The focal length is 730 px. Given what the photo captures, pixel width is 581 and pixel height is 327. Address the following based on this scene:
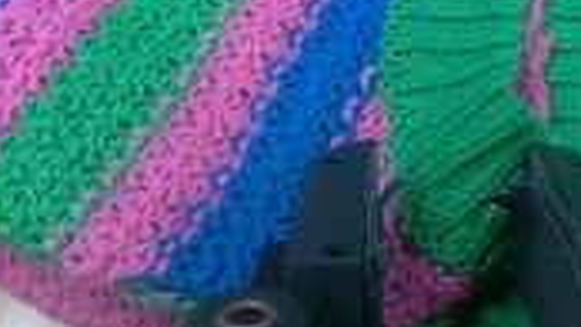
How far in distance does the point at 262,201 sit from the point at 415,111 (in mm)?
26

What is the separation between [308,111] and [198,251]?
1.06 inches

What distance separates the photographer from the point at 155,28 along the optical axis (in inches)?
4.81

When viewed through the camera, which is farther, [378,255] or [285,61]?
[285,61]

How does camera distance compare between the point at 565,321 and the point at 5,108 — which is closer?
the point at 565,321

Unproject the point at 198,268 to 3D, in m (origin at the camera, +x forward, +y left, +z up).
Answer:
(0.101, 0.012, -0.015)

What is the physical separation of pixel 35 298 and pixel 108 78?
3.6 centimetres

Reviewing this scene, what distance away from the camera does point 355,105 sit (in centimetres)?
11.0

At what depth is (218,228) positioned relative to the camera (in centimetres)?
10.3

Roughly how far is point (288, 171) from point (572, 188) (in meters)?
0.042

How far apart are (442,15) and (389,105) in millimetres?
18

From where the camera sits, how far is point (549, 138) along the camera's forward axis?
4.06 inches

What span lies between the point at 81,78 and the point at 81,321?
37mm

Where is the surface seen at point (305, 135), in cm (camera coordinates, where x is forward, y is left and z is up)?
(10.9, -0.3, 0.4)

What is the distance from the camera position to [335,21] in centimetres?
11.9

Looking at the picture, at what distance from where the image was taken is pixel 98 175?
4.31 inches

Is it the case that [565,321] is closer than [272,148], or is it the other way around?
[565,321]

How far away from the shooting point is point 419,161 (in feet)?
0.335

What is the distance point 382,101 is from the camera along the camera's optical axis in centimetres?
10.9

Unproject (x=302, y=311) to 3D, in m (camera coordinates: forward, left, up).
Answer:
(0.072, -0.001, -0.015)

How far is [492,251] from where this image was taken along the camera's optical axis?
95 mm
